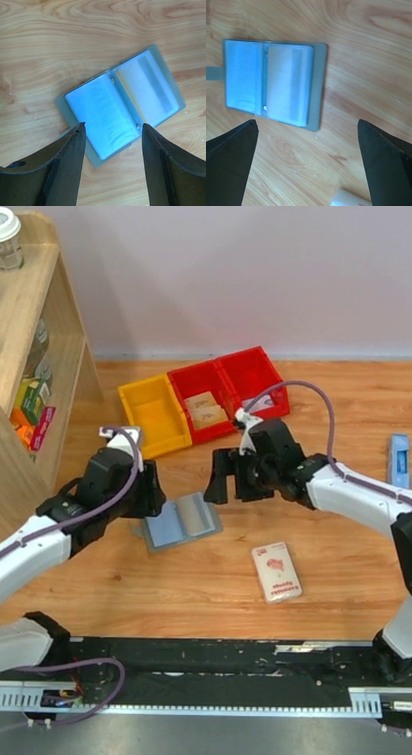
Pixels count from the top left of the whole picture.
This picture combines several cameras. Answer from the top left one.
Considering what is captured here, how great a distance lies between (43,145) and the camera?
24.9 centimetres

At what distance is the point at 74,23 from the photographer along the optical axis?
0.832ft

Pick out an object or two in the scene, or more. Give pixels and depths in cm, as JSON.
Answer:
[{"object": "pale tan card", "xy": [147, 85], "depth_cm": 26.1}]

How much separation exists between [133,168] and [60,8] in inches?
9.22

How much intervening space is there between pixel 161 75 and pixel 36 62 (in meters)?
0.164

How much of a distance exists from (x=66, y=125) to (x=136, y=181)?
0.417ft

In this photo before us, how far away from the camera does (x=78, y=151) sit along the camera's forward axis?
0.115 m

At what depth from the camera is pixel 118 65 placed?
261 millimetres

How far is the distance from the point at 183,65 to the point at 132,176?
18.0cm

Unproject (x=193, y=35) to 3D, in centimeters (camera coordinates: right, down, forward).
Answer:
(13.8, -10.2, 28.7)

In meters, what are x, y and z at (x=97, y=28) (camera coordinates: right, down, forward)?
(-0.006, -0.099, 0.259)

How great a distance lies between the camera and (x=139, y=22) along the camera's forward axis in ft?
0.887

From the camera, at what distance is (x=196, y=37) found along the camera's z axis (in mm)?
288

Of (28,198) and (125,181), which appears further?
(125,181)

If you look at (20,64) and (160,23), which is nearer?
(20,64)

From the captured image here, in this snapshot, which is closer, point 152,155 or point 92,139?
point 152,155

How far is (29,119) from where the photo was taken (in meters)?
0.245

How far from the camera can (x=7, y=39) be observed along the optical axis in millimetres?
239
